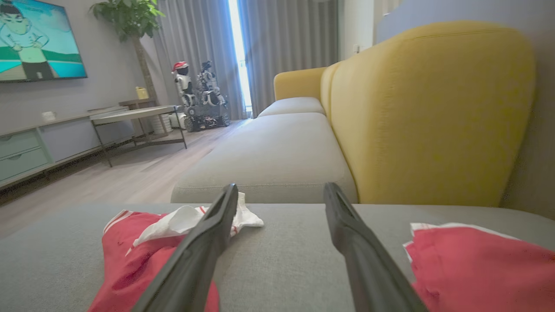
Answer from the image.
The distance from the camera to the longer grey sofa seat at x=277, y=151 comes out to 0.73 metres.
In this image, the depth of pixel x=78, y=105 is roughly 2.32 metres.
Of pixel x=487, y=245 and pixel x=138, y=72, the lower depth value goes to pixel x=487, y=245.
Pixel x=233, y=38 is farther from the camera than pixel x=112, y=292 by 3.12 metres.
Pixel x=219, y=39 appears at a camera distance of 3.33 metres.
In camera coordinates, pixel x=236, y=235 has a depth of 0.33 metres.
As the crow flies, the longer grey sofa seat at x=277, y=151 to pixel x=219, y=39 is 3.43 metres.
